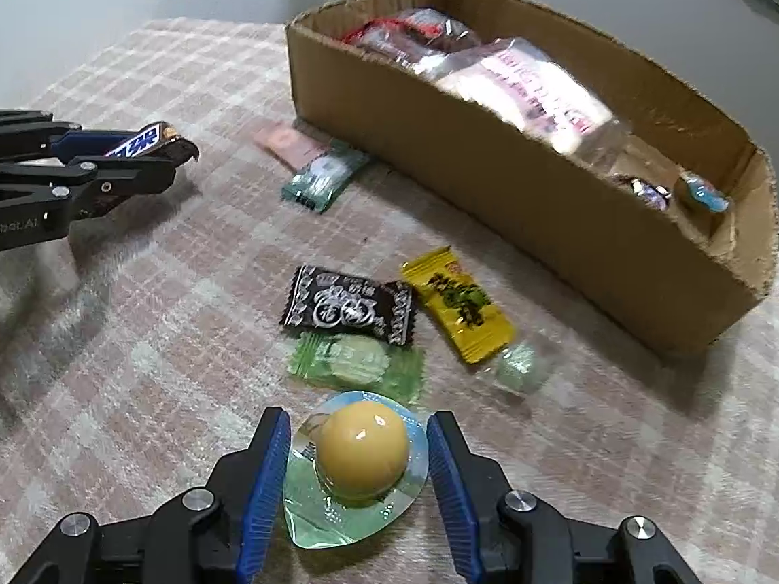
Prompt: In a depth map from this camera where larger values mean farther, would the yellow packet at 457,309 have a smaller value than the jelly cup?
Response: no

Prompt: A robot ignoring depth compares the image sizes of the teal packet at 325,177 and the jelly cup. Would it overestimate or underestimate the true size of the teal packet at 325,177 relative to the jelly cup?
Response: underestimate

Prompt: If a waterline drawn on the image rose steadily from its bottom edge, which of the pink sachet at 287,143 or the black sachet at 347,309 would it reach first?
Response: the black sachet

